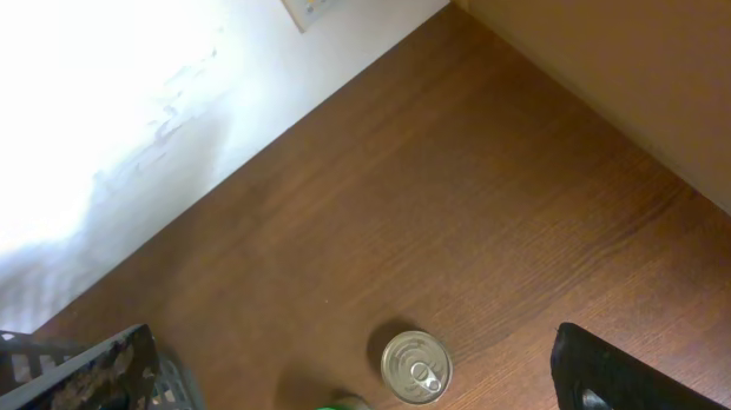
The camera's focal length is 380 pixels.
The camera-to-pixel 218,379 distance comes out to 50.1 cm.
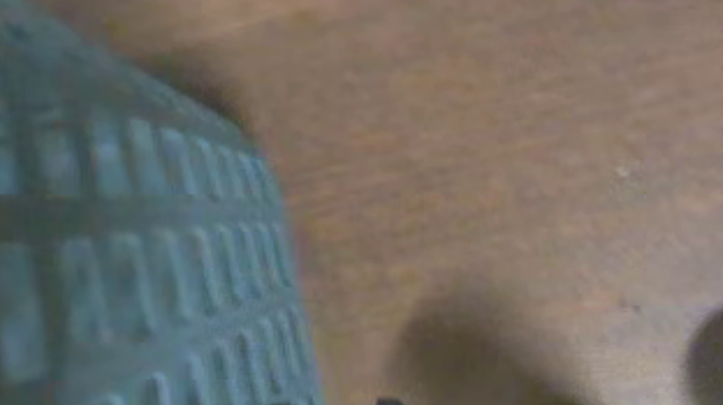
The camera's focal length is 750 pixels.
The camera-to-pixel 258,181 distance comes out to 34.7 cm.
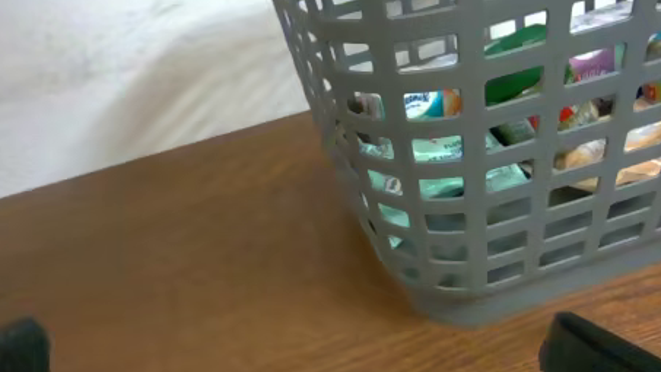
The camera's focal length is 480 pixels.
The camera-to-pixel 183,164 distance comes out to 57.2 cm.
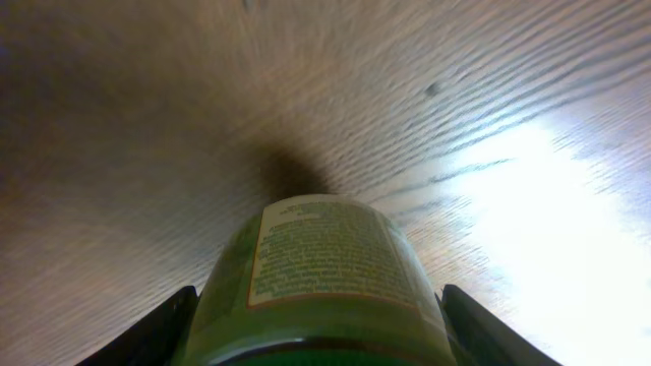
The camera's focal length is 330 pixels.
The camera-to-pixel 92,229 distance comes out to 13.0 cm.
